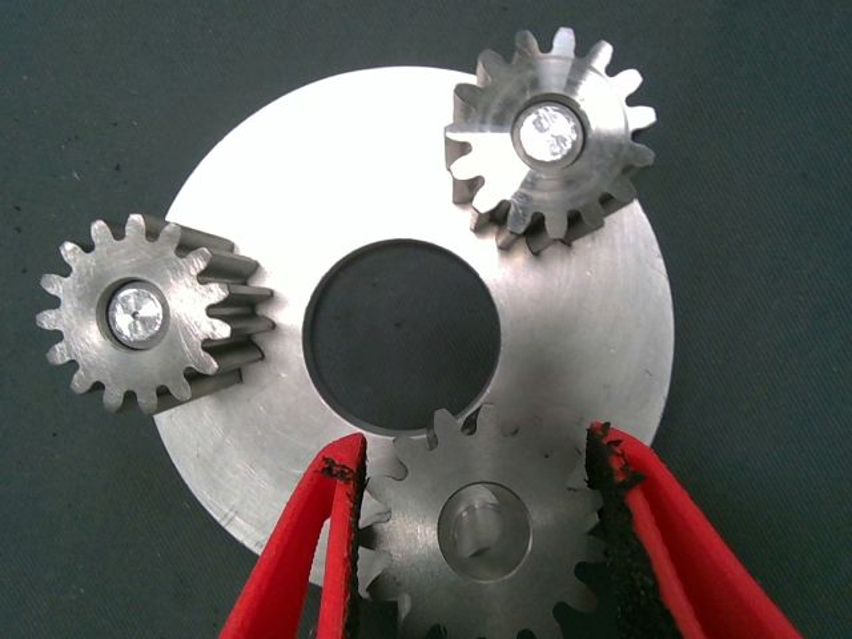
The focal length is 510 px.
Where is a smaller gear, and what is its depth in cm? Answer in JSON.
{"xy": [479, 534], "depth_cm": 8.7}
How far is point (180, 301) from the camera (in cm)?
10.5
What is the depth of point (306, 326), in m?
0.133
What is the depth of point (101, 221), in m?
0.105
